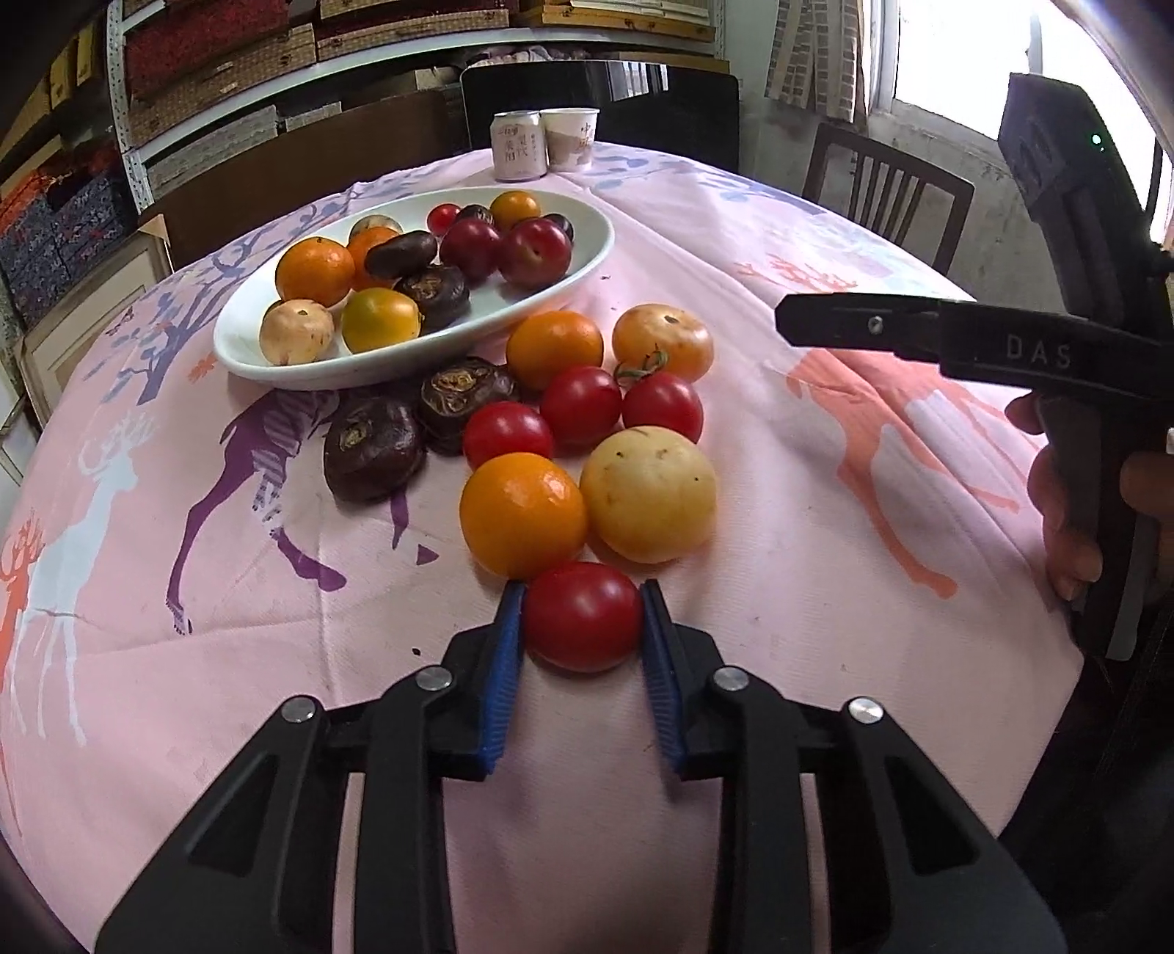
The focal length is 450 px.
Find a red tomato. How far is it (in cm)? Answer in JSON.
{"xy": [580, 610], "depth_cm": 10.4}
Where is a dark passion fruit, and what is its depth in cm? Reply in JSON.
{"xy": [373, 452], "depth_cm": 14.8}
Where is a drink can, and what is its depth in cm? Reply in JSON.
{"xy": [515, 133], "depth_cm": 40.0}
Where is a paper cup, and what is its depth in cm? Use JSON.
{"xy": [569, 127], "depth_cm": 41.4}
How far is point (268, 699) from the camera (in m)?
0.11
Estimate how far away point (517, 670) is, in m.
0.11
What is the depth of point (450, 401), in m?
0.16
